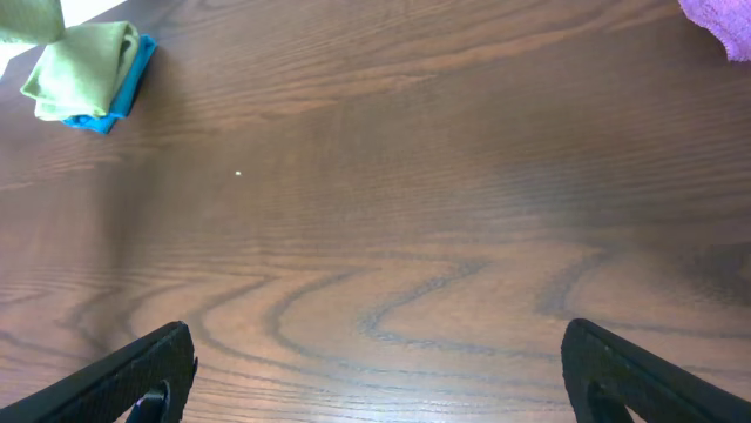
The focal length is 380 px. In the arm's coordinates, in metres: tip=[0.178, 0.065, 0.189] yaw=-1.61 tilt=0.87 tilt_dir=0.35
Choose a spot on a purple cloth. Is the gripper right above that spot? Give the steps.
Purple cloth: at (723, 21)
Spot straight below the gripper: (492, 353)
Gap right in the image ≈ 0.176 m
Gap up in the image ≈ 0.212 m
Image right, in the arm's axes = (cos(yaw), sin(yaw)) = (cos(-1.61), sin(-1.61)) = (-0.039, -0.999)
Image up, in the arm's axes = (-sin(yaw), cos(yaw)) = (0.999, -0.039)
Move = gap right × image right + gap up × image up = 0.176 × (-0.039, -0.999) + 0.212 × (0.999, -0.039) = (0.205, -0.184) m
Goal = tip + move = (0.178, 0.065) + (0.205, -0.184) = (0.383, -0.119) m
Length of the move = √(0.205² + (-0.184)²) = 0.275 m
Lined up (within 0.02 m)? 0.275 ≥ 0.02, so no
